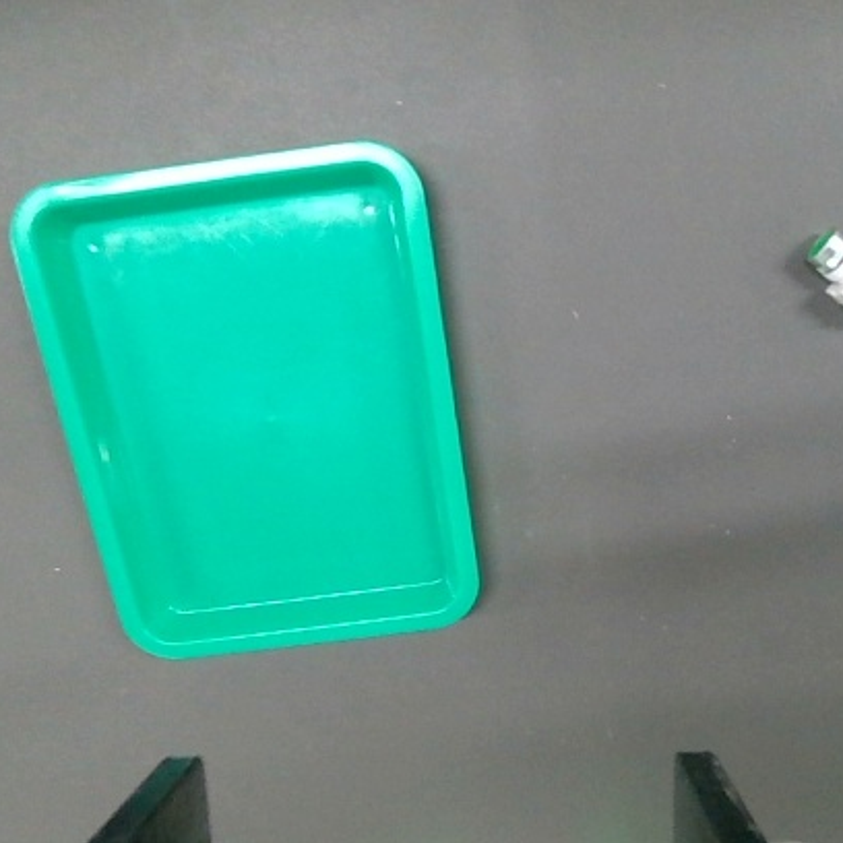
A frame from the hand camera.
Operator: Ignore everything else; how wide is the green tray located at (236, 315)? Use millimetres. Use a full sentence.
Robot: The green tray located at (236, 315) has a width of 265 millimetres.
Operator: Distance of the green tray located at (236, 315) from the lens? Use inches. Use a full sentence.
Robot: The green tray located at (236, 315) appears at a camera distance of 21.5 inches.
